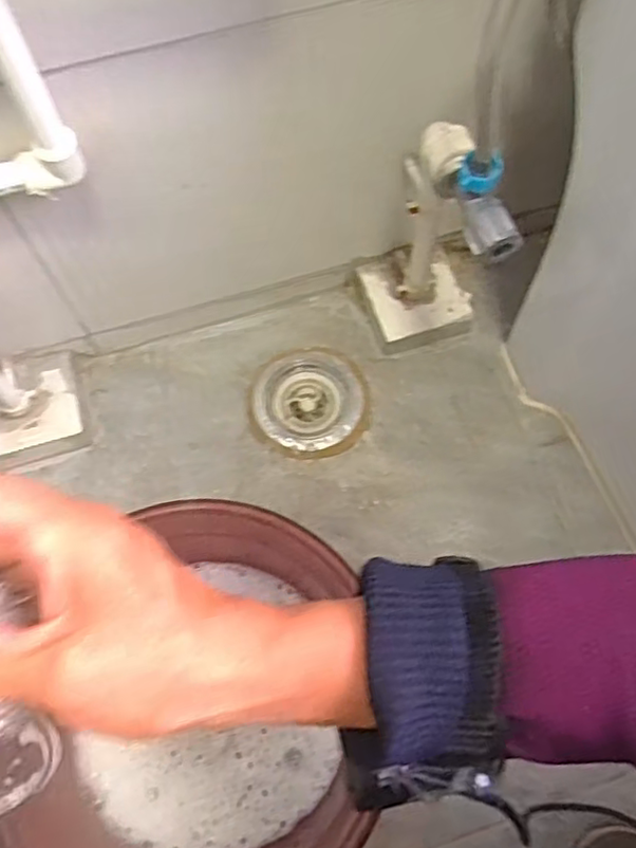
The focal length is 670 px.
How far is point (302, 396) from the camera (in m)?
0.741
